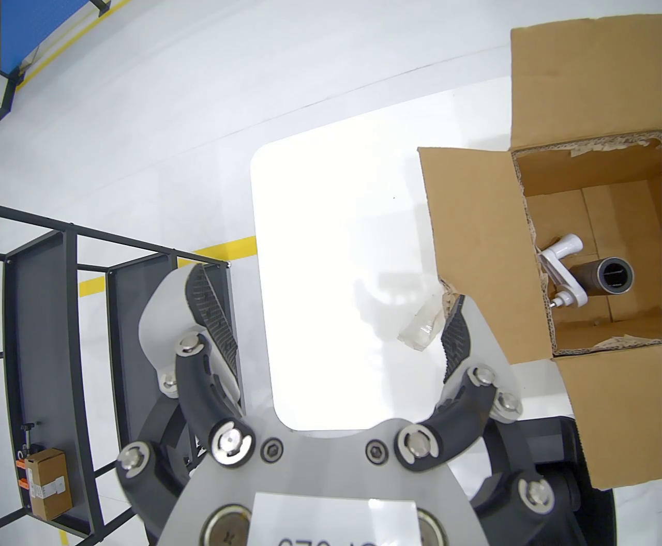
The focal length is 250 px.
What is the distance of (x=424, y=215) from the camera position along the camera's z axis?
0.442m

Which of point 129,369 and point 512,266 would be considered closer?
point 512,266

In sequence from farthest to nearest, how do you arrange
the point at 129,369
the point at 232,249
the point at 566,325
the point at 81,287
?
1. the point at 81,287
2. the point at 232,249
3. the point at 129,369
4. the point at 566,325

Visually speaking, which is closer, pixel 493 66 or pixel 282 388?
pixel 282 388

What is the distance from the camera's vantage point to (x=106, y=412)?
1331 mm

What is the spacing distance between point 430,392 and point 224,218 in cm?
121.1

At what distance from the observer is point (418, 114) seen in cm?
46.1

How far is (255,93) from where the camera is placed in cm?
132.9

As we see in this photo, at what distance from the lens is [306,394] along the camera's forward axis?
1.508ft

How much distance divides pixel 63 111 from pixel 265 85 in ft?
6.275

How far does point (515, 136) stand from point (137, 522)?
217.8 cm

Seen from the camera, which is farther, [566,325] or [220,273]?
[220,273]

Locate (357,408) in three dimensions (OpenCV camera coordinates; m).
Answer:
(0.064, 0.231, 0.434)

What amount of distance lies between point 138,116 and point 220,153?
79.1 cm

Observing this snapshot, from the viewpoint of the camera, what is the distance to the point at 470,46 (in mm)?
1068

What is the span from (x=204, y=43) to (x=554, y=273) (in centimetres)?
216.4

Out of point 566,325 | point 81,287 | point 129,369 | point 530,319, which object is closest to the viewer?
point 530,319

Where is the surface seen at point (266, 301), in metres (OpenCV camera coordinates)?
(-0.111, 0.048, 0.500)

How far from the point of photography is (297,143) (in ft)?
1.703

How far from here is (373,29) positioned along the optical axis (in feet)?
3.938

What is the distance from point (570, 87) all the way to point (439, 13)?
58.22 inches

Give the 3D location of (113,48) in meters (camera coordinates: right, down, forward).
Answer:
(-1.642, -1.804, 1.735)

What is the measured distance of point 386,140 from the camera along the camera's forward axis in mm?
472
